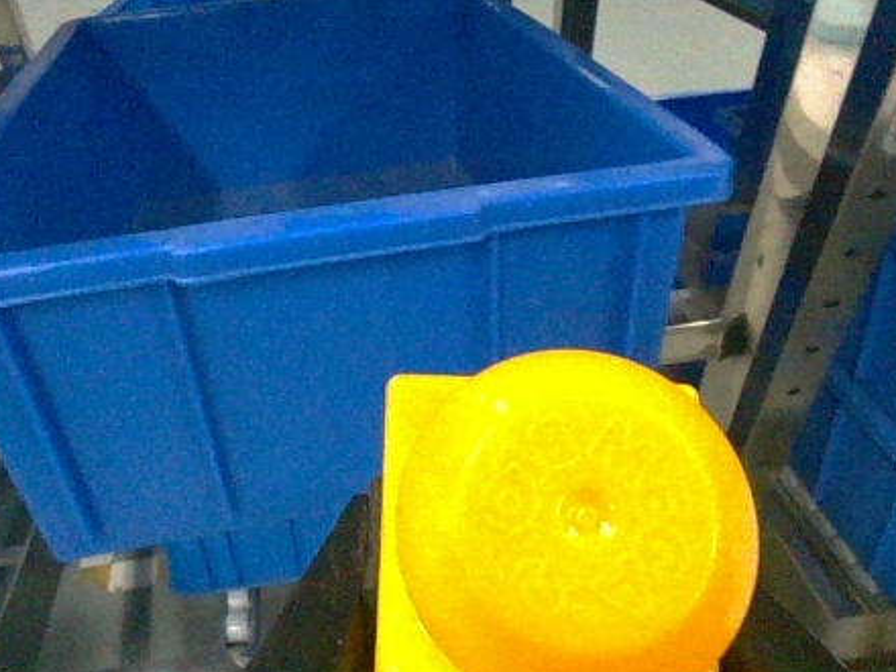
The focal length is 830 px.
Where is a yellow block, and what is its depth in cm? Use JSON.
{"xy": [563, 589], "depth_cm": 6.2}
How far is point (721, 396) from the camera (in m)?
0.637
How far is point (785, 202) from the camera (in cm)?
53.0
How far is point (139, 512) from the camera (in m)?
0.399
